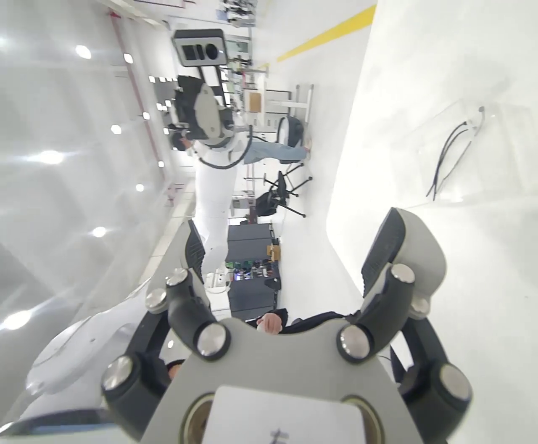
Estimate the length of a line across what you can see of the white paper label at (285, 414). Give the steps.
True size: about 3.7 cm
Edge pixels: (209, 414), (360, 414)
Size in the image = 360 - 209 = 151 px
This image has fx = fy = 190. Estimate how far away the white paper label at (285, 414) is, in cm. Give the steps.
Depth = focal length * true size / size in the image = 190 * 3.7 / 151 = 4.7 cm
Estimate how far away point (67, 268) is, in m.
3.24
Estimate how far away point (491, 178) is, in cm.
18.6
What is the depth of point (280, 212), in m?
4.77
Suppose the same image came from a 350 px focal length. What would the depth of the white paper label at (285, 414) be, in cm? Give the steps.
Depth = focal length * true size / size in the image = 350 * 3.7 / 151 = 8.6 cm
